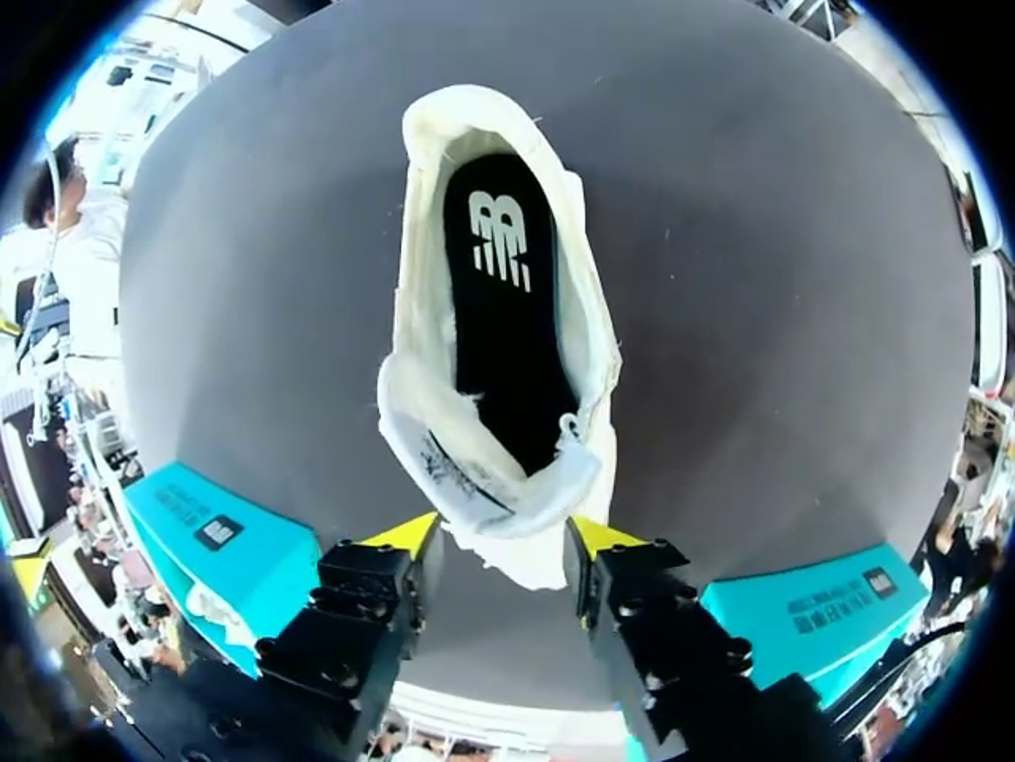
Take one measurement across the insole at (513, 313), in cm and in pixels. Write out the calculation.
Actual span ≈ 5.5 cm
Edge pixels: (455, 321), (554, 309)
Span in the image = √((554 − 455)² + (321 − 309)²) = 100 px
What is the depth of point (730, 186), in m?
0.165
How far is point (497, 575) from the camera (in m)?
0.269
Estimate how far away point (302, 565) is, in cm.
27.2
